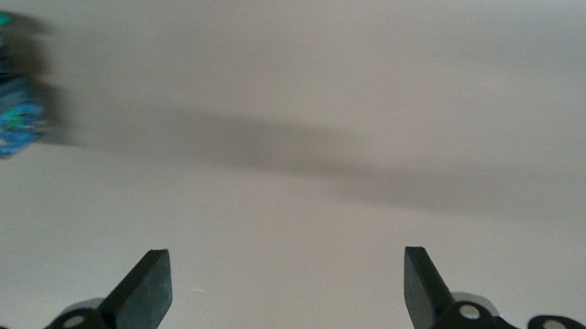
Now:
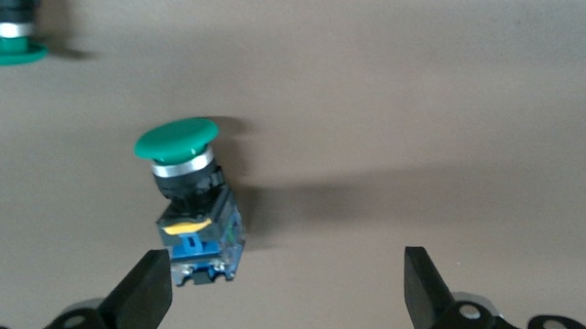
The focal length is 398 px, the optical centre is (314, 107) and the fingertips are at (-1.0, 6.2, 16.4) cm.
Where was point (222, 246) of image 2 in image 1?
out of view
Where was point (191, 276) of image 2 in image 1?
out of view
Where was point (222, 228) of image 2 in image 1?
out of view
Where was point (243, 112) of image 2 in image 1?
[38, 12]
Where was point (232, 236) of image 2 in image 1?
[15, 123]
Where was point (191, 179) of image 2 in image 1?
out of view
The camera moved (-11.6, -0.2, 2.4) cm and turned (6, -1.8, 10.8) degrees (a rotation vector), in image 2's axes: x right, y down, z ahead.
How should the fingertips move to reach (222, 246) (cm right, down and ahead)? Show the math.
Same point in image 1: out of view, so can't triangulate
Estimated depth ≈ 19.2 cm
Right of the camera = (x - centre x) · depth / focal length = (222 - 314) · 19.2 / 398 = -4.4 cm
Down from the camera = (y - centre y) · depth / focal length = (246 - 107) · 19.2 / 398 = 6.7 cm
Offset = (right, down, depth) - fingertips = (-4.4, 6.7, 19.2) - (-1.0, 6.2, 16.4) = (-3.4, 0.5, 2.8) cm
Between the fingers? no
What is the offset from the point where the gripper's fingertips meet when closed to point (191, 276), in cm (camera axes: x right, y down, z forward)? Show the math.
Same point in image 1: out of view, so can't triangulate
Estimated depth ≈ 19.7 cm
Right of the camera = (x - centre x) · depth / focal length = (191 - 314) · 19.7 / 398 = -6.1 cm
Down from the camera = (y - centre y) · depth / focal length = (276 - 107) · 19.7 / 398 = 8.4 cm
Offset = (right, down, depth) - fingertips = (-6.1, 8.4, 19.7) - (-1.0, 6.2, 16.4) = (-5.1, 2.2, 3.3) cm
Between the fingers? no
